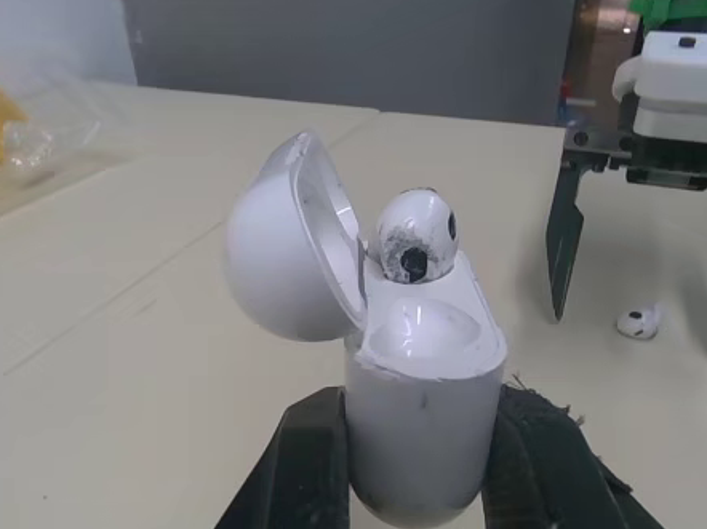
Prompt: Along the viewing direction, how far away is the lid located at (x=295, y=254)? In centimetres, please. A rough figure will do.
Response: ~7 centimetres

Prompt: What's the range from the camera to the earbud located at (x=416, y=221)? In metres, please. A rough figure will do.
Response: ~0.08 metres

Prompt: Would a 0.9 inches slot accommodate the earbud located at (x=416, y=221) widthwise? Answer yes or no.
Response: yes

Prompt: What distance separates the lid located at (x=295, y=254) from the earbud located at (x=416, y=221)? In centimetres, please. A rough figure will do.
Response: ~2 centimetres

